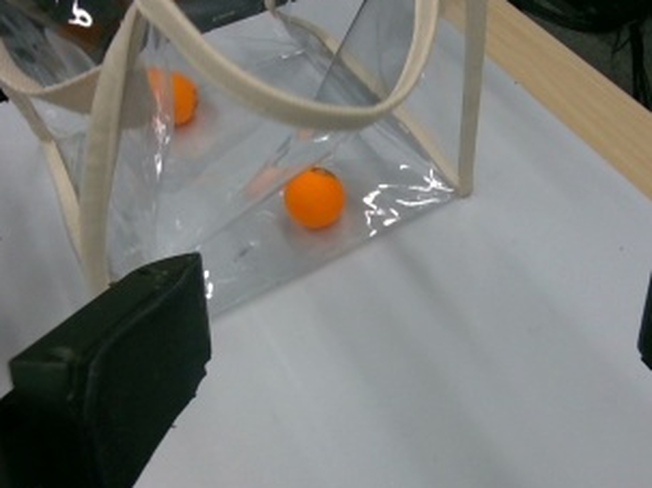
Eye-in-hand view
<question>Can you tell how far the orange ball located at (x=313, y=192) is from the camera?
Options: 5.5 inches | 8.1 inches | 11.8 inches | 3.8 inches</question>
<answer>11.8 inches</answer>
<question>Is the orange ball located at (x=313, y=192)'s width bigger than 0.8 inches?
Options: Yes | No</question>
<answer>Yes</answer>
